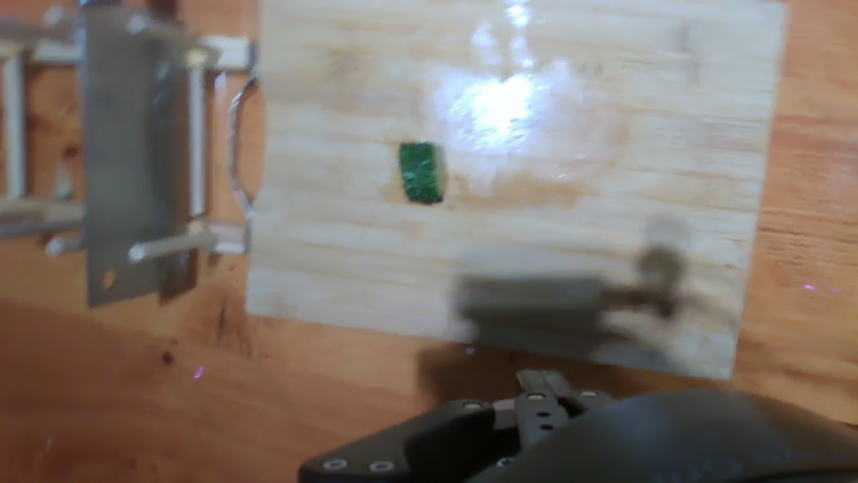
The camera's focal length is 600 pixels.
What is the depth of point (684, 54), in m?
0.378
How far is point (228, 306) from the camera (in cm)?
44.6
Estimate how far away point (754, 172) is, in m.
0.385
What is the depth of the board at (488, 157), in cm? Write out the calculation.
True size ~ 32.5 cm
Edges: (267, 130), (761, 192)
Apparent size = sqrt((761 - 267)**2 + (192 - 130)**2) = 498 px
Distance = focal length * true size / apparent size = 600 * 32.5 / 498 = 39.2 cm
